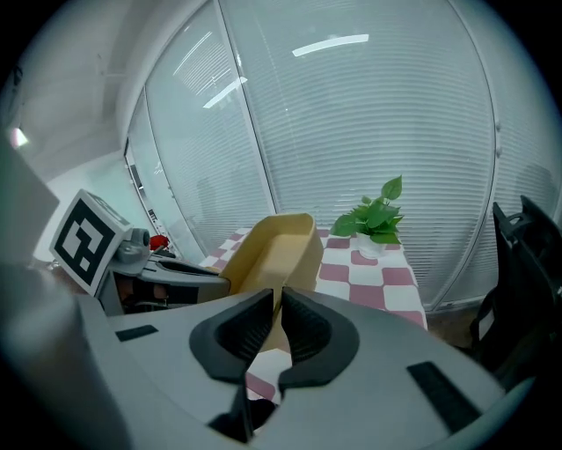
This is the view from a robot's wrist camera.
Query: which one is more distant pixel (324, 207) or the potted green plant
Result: Pixel (324, 207)
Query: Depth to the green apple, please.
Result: No green apple in this image
